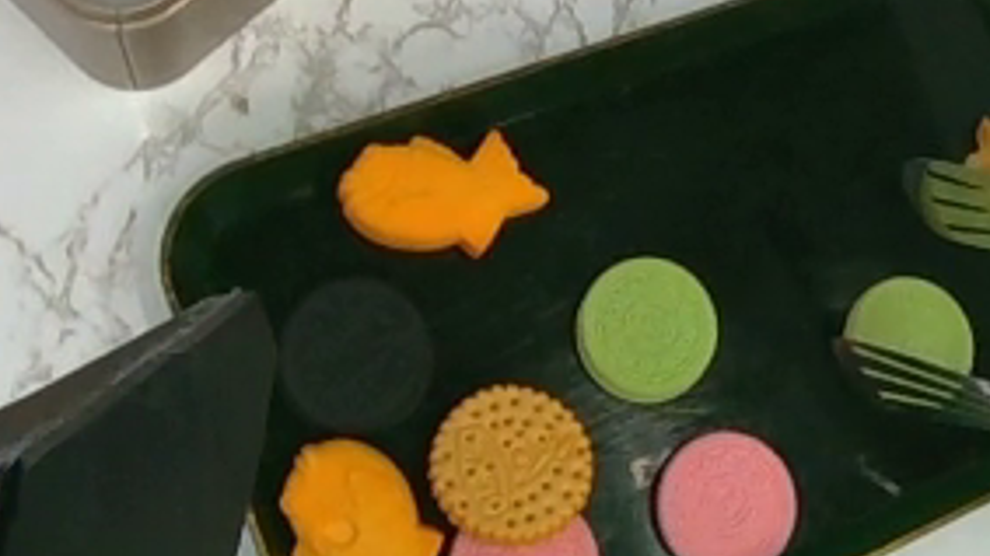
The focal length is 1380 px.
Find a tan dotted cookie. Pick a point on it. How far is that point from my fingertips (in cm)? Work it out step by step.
Where the fingertips would meet: at (651, 322), depth ~ 14.9 cm
Tan dotted cookie: at (512, 459), depth ~ 40.2 cm
Ahead = object depth - fingertip depth = 40.2 - 14.9 = 25.3 cm
Right of the fingertips ~ -4.4 cm
Down from the fingertips ~ 7.2 cm
Distance = sqrt(ahead**2 + right**2 + down**2) = sqrt(25.3**2 + (-4.4)**2 + 7.2**2) = 26.7 cm
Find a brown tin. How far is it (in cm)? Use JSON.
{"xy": [131, 50], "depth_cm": 39.1}
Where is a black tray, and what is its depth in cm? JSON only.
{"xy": [736, 138], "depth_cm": 46.6}
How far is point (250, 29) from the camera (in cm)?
43.8
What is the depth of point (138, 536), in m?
0.113
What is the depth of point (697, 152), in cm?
46.0
